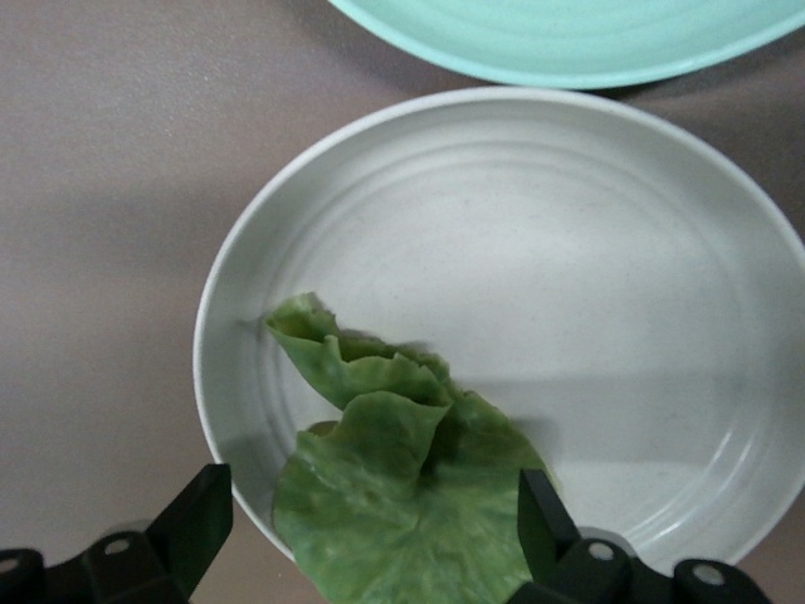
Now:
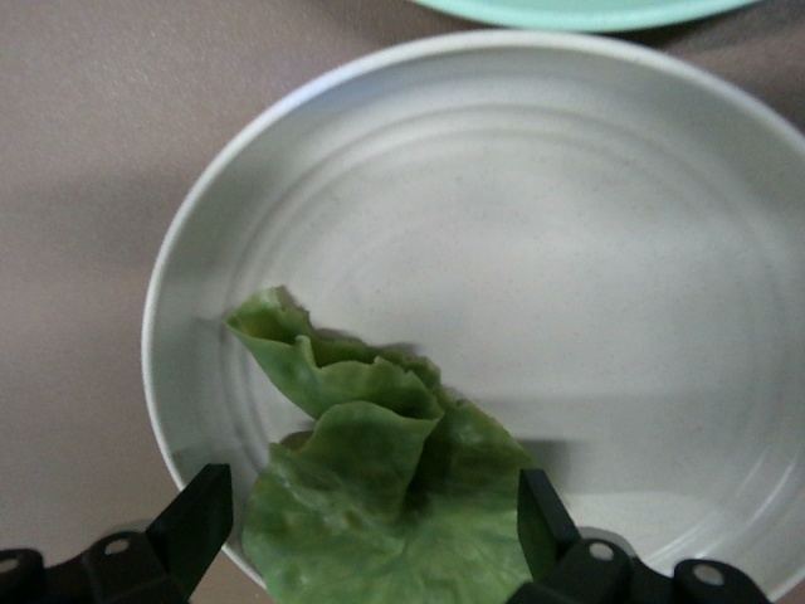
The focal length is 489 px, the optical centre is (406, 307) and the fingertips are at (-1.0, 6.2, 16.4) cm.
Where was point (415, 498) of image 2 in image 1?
[427, 479]
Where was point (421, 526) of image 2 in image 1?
[433, 504]
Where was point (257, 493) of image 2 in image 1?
[285, 477]
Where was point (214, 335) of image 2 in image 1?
[252, 335]
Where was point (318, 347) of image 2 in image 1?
[344, 345]
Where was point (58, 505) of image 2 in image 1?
[98, 493]
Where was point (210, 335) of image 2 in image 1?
[248, 335]
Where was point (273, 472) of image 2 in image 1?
[300, 458]
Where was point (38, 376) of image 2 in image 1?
[87, 374]
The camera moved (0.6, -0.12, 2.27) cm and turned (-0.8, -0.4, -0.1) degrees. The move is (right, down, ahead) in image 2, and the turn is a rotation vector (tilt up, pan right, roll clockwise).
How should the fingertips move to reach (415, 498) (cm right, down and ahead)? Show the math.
Same point in image 1: (427, 479)
Lens distortion: small
Corrected for the turn = (427, 479) rotated by (0.8, 0.4, 0.1) degrees = (430, 471)
Shift in y = 471 − 498 = -27 px
Pixels from centre = 471 − 307 = 164 px
Depth = (focal length × move down − pixels from centre × move ahead) ÷ shift = (489 × (-0.12) − 164 × 2.27) ÷ (-27) = (-58.68 − 372.28) ÷ (-27) = -430.96 ÷ (-27) = 16.0 cm
Right of the camera = (x − centre x) × depth ÷ focal length = (415 − 406) × 16.0 ÷ 489 = 0.3 cm
Down from the camera = (y − centre y) × depth ÷ focal length = (498 − 307) × 16.0 ÷ 489 = 6.2 cm
Offset = (right, down, depth) − fingertips = (0.3, 6.2, 16.0) − (-1.0, 6.2, 16.4) = (1.3, 0.0, -0.4) cm
Between the fingers? yes
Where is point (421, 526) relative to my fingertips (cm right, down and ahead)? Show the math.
Same point in image 1: (433, 504)
Lens distortion: small
Corrected for the turn = (433, 504) rotated by (0.8, 0.4, 0.1) degrees = (436, 496)
Shift in y = 496 − 526 = -30 px
Pixels from centre = 496 − 307 = 189 px
Depth = (focal length × move down − pixels from centre × move ahead) ÷ shift = (489 × (-0.12) − 189 × 2.27) ÷ (-30) = (-58.68 − 429.03) ÷ (-30) = -487.71 ÷ (-30) = 16.3 cm
Right of the camera = (x − centre x) × depth ÷ focal length = (421 − 406) × 16.3 ÷ 489 = 0.5 cm
Down from the camera = (y − centre y) × depth ÷ focal length = (526 − 307) × 16.3 ÷ 489 = 7.3 cm
Offset = (right, down, depth) − fingertips = (0.5, 7.3, 16.3) − (-1.0, 6.2, 16.4) = (1.5, 1.1, -0.1) cm
Between the fingers? maybe
